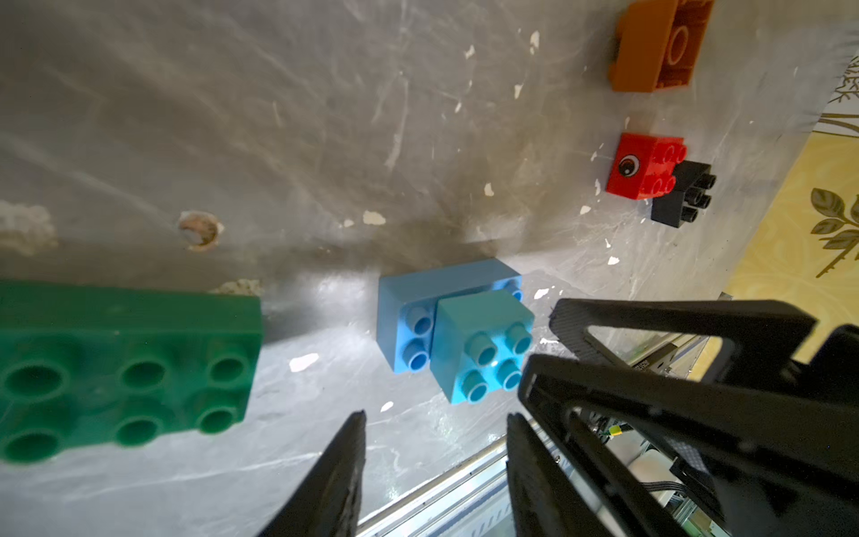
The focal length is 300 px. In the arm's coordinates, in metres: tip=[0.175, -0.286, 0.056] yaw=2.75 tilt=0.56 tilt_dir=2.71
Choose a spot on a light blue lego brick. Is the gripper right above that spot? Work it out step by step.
Light blue lego brick: pixel (484, 323)
Where the gripper would land: (388, 362)
Gap right in the image ≈ 0.028 m
Gap up in the image ≈ 0.020 m
Image right, in the arm's axes = (cos(yaw), sin(yaw)) = (cos(2.75), sin(2.75)) = (-0.924, 0.382)
Image up, in the arm's axes = (-sin(yaw), cos(yaw)) = (-0.382, -0.924)
Move = gap right · image right + gap up · image up = 0.028 · (-0.924, 0.382) + 0.020 · (-0.382, -0.924) = (-0.034, -0.008) m
New position = tip + move = (0.175, -0.286) + (-0.034, -0.008) = (0.141, -0.294) m
Length of the move = √((-0.034)² + (-0.008)²) = 0.035 m
Lined up (within 0.02 m)? 0.035 ≥ 0.02, so no
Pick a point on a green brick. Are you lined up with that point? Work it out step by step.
Green brick: pixel (123, 366)
Where the gripper would land: (388, 362)
Gap right in the image ≈ -0.065 m
Gap up in the image ≈ 0.038 m
Image right, in the arm's axes = (cos(yaw), sin(yaw)) = (cos(2.75), sin(2.75)) = (-0.924, 0.382)
Image up, in the arm's axes = (-sin(yaw), cos(yaw)) = (-0.382, -0.924)
Move = gap right · image right + gap up · image up = -0.065 · (-0.924, 0.382) + 0.038 · (-0.382, -0.924) = (0.046, -0.060) m
New position = tip + move = (0.175, -0.286) + (0.046, -0.060) = (0.221, -0.346) m
Length of the move = √(0.046² + (-0.060)²) = 0.076 m
Lined up (within 0.02 m)? 0.076 ≥ 0.02, so no
